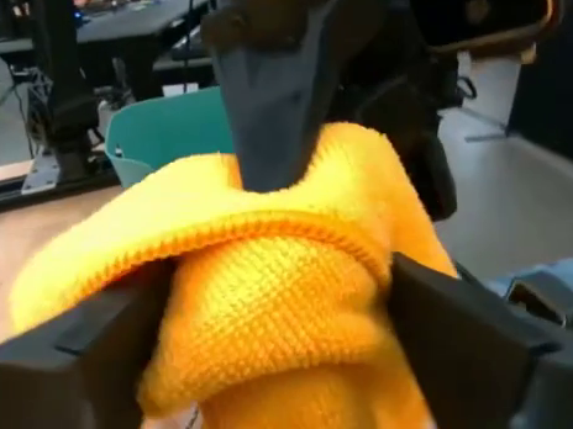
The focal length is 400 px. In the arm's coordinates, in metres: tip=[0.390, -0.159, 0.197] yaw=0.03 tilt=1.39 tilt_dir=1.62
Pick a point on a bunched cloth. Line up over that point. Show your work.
Bunched cloth: pixel (277, 269)
Where the gripper would land: (280, 280)
Gap right in the picture ≈ -0.001 m
Gap up in the picture ≈ -0.022 m (measured parallel to the ground, though from here the point appears above the landing spot)
Picture right, in the arm's axes = (cos(yaw), sin(yaw)) = (cos(0.03), sin(0.03)) = (1.000, 0.030)
Picture up, in the arm's axes = (-sin(yaw), cos(yaw)) = (-0.030, 1.000)
Move = gap right * picture right + gap up * picture up = -0.001 * (1.000, 0.030) + (-0.022) * (-0.030, 1.000) = (0.000, -0.022) m
Target = tip + move = (0.390, -0.159) + (0.000, -0.022) = (0.390, -0.181) m
Length of the move = sqrt(0.000^2 + (-0.022)^2) = 0.022 m
Lined up already (within 0.02 m)? 0.022 >= 0.02, so no
